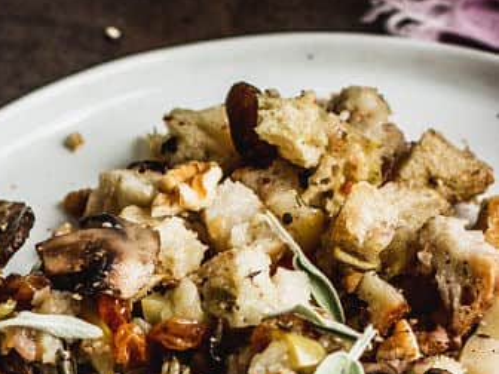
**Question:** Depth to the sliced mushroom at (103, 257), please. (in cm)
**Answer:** ~62.0cm.

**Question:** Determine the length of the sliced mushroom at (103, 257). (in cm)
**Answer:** ~3.1cm.

